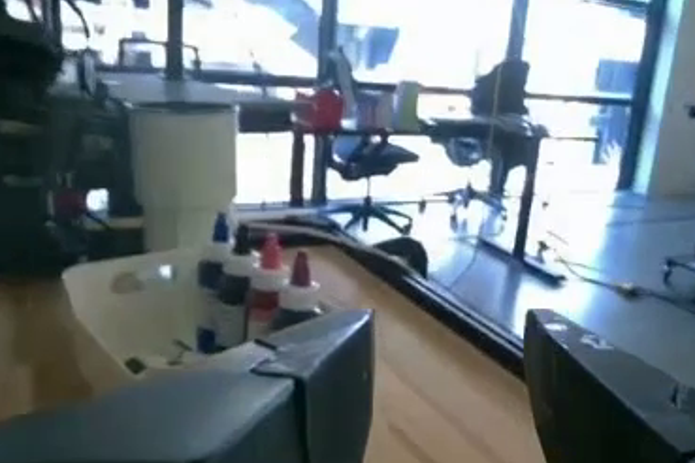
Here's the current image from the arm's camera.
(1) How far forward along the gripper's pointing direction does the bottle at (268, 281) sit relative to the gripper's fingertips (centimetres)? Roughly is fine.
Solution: 32
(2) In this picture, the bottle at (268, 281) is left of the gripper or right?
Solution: left
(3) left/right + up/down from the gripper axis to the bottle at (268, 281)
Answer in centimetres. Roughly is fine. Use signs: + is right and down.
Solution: [-11, 14]
